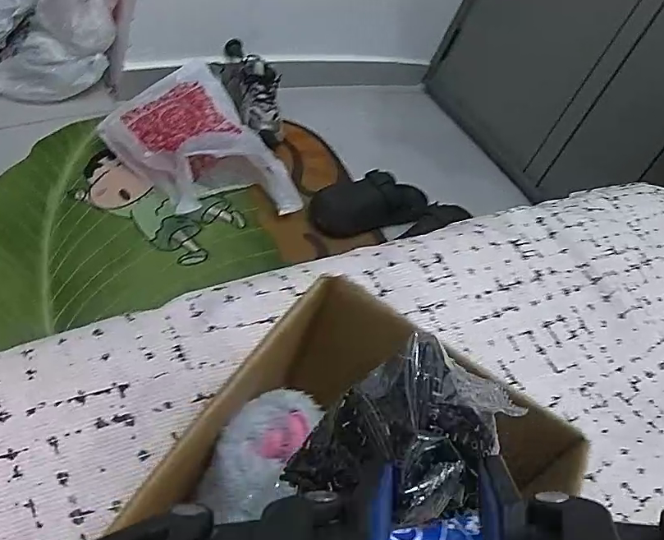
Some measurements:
nearest to cam (the bed near column 650, row 335|the grey plush toy near column 264, row 442) - The grey plush toy
3D dist the grey plush toy near column 264, row 442 to the bed near column 650, row 335 - 386 millimeters
sensor-to-point at column 581, row 293 distance - 498 millimeters
true distance the point at column 585, row 155 to the point at column 227, row 166 - 850 millimeters
front-most of the point at column 657, row 237, the point at column 416, row 422 - The point at column 416, row 422
nearest pick (the point at column 227, row 166, the point at column 471, row 58) - The point at column 227, row 166
depth reading for the point at column 585, row 155 - 1377 millimeters
